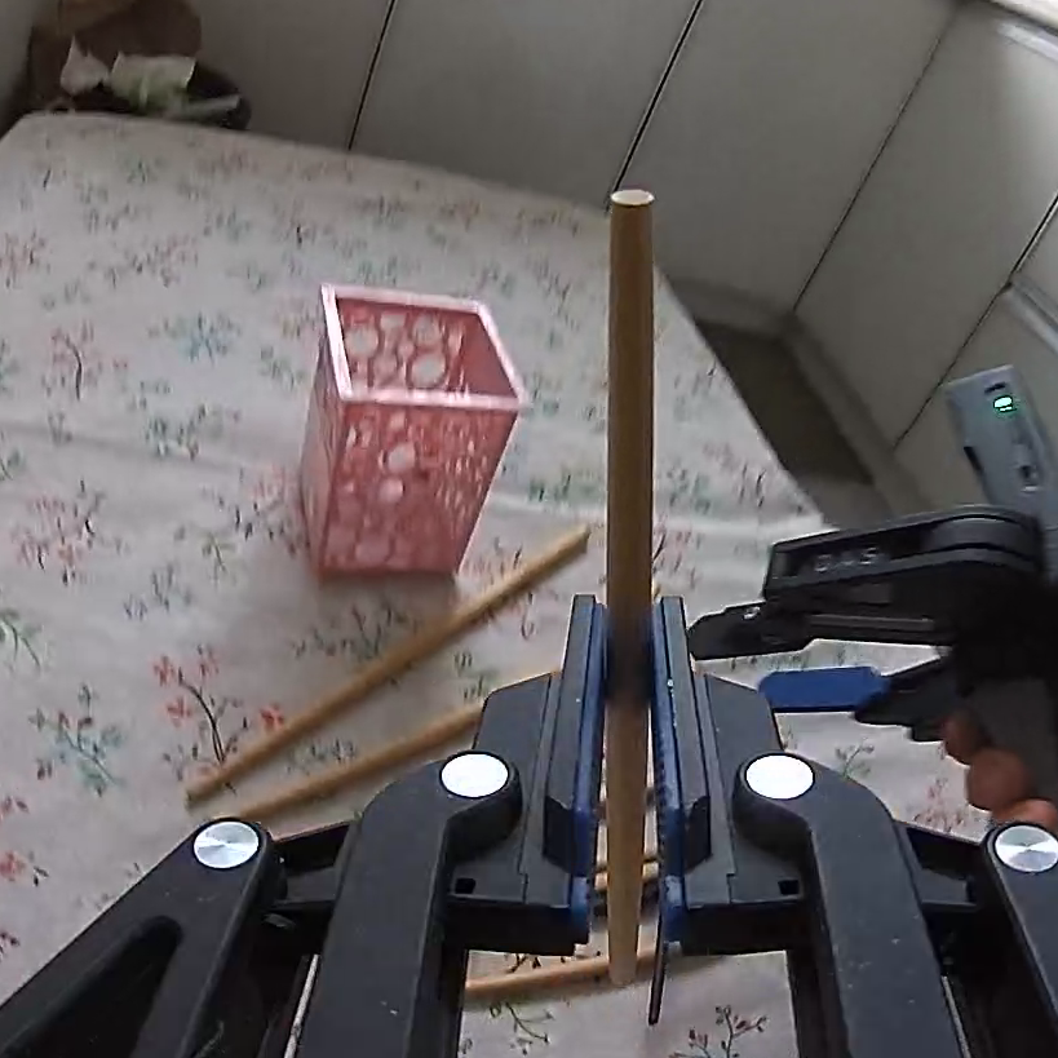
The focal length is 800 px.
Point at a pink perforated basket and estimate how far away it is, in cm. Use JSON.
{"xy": [421, 417], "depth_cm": 28.3}
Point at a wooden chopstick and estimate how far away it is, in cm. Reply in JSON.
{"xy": [565, 547], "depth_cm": 38.7}
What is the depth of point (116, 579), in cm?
26.6
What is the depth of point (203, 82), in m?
0.707
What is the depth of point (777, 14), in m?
1.020
